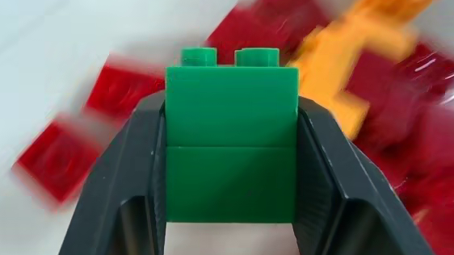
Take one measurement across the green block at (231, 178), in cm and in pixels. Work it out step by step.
Real span ~ 1.8 cm
Endpoints: (231, 148), (231, 222)
Apparent span = 222 - 148 = 74 px
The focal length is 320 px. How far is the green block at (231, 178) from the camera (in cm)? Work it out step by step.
Distance from the camera = focal length * real span / apparent span = 320 * 1.8 / 74 = 7.8 cm
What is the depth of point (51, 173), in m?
0.16
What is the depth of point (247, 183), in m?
0.08
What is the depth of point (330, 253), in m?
0.06
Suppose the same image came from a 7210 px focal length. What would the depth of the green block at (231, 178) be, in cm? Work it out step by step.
Distance from the camera = focal length * real span / apparent span = 7210 * 1.8 / 74 = 175.4 cm
